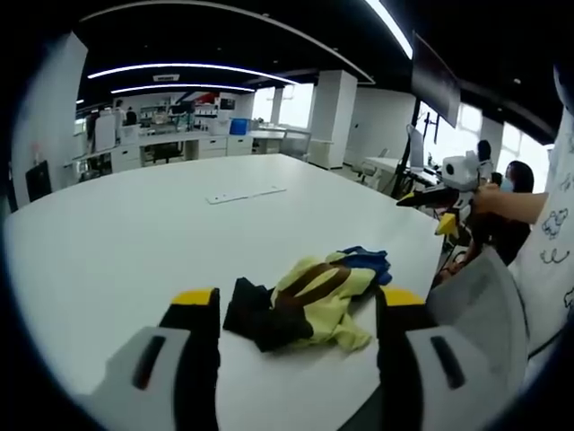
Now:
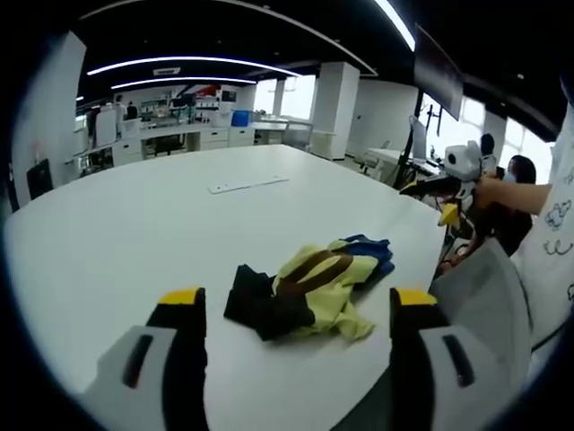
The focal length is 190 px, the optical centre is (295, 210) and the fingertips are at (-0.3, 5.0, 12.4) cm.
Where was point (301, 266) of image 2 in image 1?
[300, 279]
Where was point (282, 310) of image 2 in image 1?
[281, 322]
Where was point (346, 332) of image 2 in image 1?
[344, 343]
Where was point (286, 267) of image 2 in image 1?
[284, 280]
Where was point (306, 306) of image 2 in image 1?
[304, 319]
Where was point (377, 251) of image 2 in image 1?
[374, 263]
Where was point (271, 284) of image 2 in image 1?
[269, 296]
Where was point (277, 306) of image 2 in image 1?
[275, 318]
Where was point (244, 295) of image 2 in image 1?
[242, 308]
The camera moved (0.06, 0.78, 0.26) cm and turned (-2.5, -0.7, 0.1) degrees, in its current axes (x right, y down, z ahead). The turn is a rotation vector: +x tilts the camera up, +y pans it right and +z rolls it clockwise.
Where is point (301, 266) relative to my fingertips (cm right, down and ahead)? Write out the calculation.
In image 1: (300, 279)
Lens distortion: small
With the camera's turn undone = (300, 279) rotated by (2.5, 0.7, -0.1) degrees = (302, 270)
Disparity in y = 270 - 266 = 4 px, too small to triangulate
Estimated depth: about 27.4 cm
Right of the camera: about 0.9 cm
Down from the camera: about 8.4 cm
Offset = (right, down, depth) - fingertips = (0.9, 8.4, 27.4) - (-0.3, 5.0, 12.4) = (1.2, 3.4, 15.0) cm
If I closed now, would that point be between the fingertips? no
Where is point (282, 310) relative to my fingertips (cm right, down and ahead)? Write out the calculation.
In image 1: (281, 322)
Lens distortion: too large to triangulate
Estimated depth: about 20.1 cm
Right of the camera: about -1.5 cm
Down from the camera: about 11.8 cm
Offset = (right, down, depth) - fingertips = (-1.5, 11.8, 20.1) - (-0.3, 5.0, 12.4) = (-1.2, 6.8, 7.7) cm
If I closed now, would that point be between the fingertips? no
